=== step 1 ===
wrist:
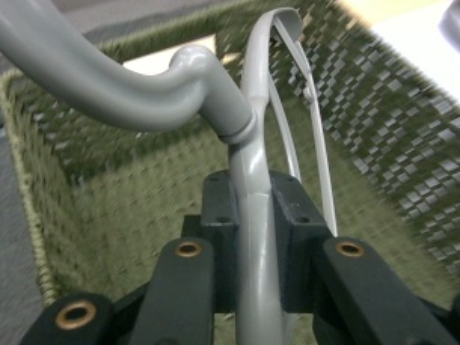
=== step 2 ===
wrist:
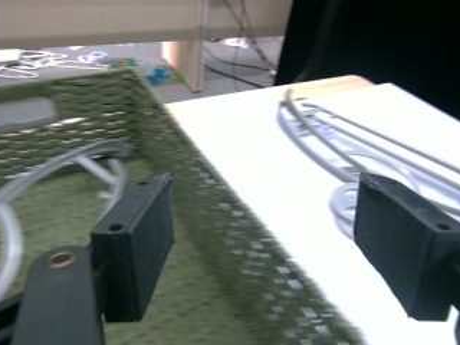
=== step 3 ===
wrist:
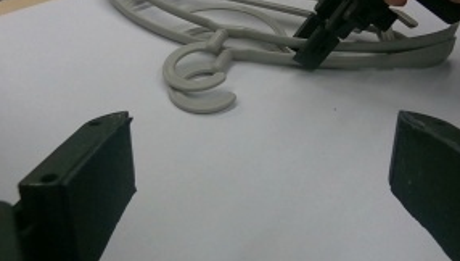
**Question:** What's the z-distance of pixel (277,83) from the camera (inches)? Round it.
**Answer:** 13 inches.

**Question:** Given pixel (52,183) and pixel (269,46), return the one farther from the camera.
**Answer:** Pixel (269,46).

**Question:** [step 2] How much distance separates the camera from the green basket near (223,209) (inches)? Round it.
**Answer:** 10 inches.

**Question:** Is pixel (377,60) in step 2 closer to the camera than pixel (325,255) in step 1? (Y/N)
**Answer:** N.

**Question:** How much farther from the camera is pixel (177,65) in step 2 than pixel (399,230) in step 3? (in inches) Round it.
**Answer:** 71 inches.

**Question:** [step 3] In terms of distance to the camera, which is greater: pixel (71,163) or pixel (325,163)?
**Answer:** Pixel (325,163).

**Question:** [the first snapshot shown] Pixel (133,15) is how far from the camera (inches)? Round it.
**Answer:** 59 inches.

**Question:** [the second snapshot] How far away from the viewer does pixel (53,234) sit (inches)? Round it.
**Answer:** 12 inches.

